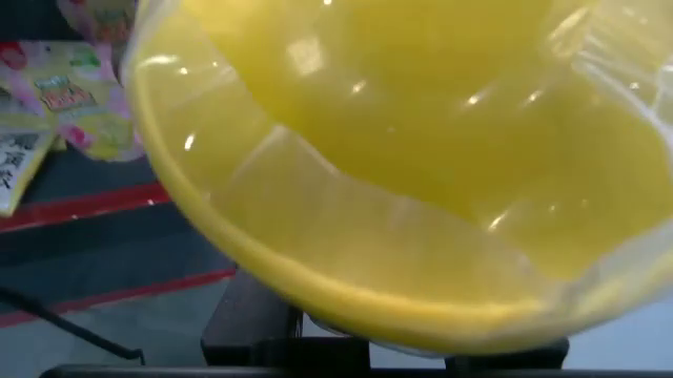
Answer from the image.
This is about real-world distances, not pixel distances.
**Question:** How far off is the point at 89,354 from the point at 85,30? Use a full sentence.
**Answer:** The distance separating the point at 85,30 and the point at 89,354 is roughly 809 mm.

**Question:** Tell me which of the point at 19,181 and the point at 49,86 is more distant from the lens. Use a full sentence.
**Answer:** Given the point at 19,181 and the point at 49,86, the farther one from the lens is the point at 19,181.

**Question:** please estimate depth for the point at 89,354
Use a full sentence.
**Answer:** The camera is separated from the point at 89,354 by 909 mm.

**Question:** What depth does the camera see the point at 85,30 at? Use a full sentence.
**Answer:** In this image, the depth of the point at 85,30 is roughly 568 mm.

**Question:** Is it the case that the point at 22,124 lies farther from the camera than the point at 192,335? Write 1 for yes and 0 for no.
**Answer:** 0

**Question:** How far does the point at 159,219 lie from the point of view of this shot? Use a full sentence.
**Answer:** The scene depth at the point at 159,219 is 972 mm.

